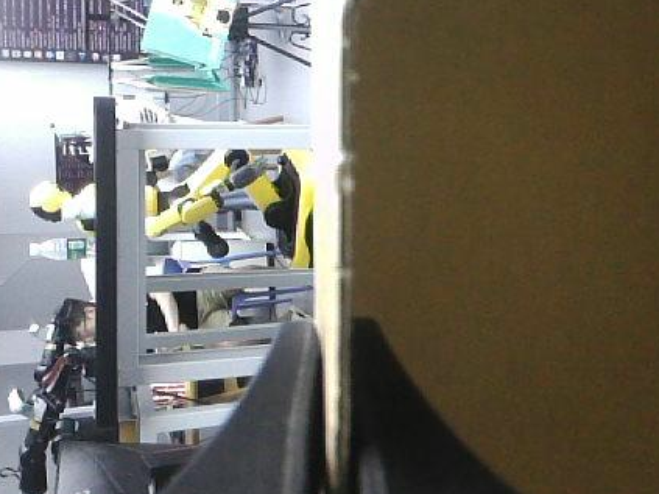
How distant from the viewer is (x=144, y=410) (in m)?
1.85

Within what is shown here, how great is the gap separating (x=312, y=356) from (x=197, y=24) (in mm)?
3183

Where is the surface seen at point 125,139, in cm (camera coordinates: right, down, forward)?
(-46.6, -24.6, 174.4)

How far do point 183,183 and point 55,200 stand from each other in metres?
0.54

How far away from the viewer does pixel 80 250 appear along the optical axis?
7.209ft

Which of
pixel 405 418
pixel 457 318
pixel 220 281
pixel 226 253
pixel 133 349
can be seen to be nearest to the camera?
pixel 405 418

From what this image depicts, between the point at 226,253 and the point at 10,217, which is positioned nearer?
the point at 226,253

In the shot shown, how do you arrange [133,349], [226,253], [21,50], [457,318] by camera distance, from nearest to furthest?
[457,318], [133,349], [226,253], [21,50]

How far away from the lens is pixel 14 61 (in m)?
5.39

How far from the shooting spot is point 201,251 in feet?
11.97

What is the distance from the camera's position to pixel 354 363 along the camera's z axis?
101 mm

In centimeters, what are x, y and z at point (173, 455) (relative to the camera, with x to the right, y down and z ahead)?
(-27.9, 37.1, 142.5)

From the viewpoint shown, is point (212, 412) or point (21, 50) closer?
point (212, 412)

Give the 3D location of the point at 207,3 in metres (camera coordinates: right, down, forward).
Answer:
(-0.505, -1.010, 3.122)

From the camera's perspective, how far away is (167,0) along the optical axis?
3.08 metres

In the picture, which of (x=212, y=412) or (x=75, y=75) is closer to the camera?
(x=212, y=412)

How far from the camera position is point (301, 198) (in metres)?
3.32

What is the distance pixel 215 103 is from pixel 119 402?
3406 mm

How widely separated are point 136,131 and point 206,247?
1.78 meters

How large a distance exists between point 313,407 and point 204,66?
3146 millimetres

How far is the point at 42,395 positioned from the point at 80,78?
4185 mm

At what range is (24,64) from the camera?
5.41m

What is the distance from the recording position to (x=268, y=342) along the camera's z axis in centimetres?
226.0
